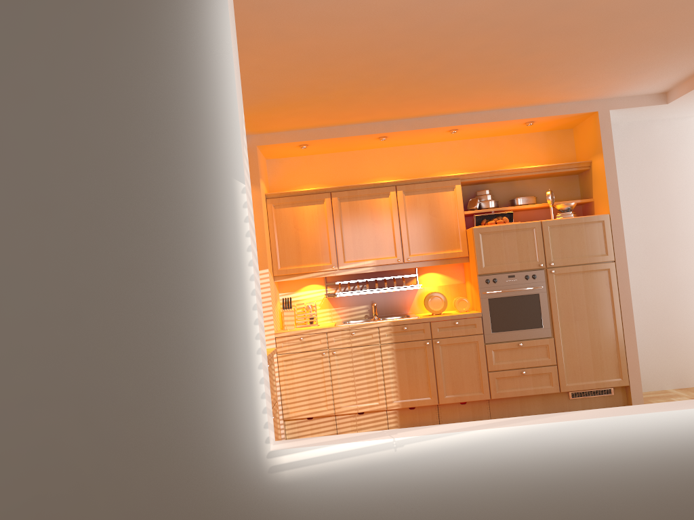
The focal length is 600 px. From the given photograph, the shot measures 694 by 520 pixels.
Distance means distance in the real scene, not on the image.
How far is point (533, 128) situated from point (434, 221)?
131cm

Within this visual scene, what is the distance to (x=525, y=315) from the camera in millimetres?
5199

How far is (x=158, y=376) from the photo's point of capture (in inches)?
65.6

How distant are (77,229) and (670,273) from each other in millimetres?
5650

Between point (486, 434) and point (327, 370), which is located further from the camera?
point (327, 370)

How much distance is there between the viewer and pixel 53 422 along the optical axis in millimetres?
1663

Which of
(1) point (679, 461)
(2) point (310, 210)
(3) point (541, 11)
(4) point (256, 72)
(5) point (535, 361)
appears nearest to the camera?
(1) point (679, 461)

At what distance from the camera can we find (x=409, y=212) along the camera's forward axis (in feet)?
18.1

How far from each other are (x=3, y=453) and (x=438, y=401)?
399 centimetres

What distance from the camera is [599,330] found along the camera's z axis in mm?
5192

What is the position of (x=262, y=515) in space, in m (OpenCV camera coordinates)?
(-0.23, 0.70, 1.65)

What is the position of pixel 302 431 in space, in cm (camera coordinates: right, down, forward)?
(-39, 150, 526)

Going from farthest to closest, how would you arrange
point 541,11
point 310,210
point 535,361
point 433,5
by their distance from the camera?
point 310,210 > point 535,361 > point 541,11 > point 433,5

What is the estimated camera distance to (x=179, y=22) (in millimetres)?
1700

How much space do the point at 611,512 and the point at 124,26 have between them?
6.28 ft

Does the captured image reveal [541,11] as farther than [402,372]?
No

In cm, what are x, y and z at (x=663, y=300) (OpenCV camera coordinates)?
(305, 39, 578)

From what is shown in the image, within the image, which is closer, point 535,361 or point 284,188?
point 535,361

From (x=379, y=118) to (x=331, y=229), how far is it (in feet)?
3.55

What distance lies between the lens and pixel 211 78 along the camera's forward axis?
1.69m

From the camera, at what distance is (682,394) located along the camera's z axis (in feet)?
18.1

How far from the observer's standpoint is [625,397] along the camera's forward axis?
5.25 meters

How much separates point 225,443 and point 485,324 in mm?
3854
